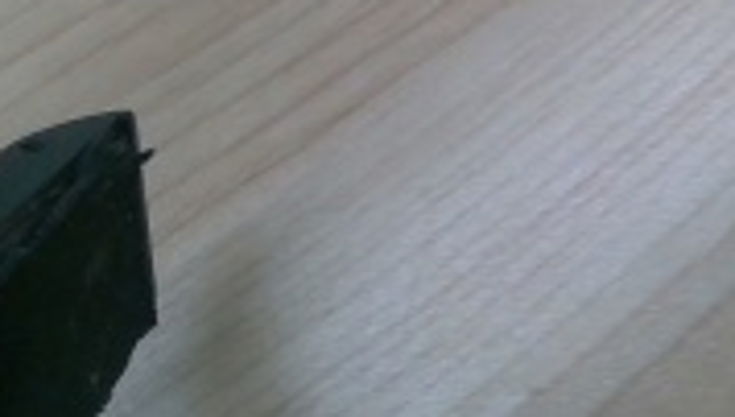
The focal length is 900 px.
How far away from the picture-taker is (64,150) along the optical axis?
0.270 feet

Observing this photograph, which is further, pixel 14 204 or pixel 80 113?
pixel 80 113

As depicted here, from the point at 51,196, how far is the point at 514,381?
0.186 feet

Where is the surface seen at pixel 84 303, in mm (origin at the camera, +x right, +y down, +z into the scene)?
(-24, 8, 83)

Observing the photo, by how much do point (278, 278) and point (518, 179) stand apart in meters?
0.033

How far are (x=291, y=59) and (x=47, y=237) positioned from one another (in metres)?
0.056

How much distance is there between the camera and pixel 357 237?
0.379ft

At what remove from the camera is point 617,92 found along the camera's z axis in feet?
0.381

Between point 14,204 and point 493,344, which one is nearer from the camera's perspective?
point 14,204

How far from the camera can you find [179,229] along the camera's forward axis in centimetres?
12.0

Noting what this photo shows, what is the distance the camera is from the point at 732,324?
0.105 m

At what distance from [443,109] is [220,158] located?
0.030 meters

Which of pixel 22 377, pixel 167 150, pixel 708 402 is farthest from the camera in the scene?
pixel 167 150

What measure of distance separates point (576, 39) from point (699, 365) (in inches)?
1.78

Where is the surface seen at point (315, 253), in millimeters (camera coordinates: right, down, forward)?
(-6, 5, 116)

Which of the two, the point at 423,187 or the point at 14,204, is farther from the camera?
the point at 423,187

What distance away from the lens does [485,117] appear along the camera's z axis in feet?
0.387

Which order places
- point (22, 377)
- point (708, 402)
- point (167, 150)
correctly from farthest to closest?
point (167, 150) → point (708, 402) → point (22, 377)

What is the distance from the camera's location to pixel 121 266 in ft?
0.292

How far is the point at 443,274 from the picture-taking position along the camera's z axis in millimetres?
112

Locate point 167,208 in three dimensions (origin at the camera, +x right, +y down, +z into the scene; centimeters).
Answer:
(-2.6, 0.0, 12.1)

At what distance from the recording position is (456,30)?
12.3 cm
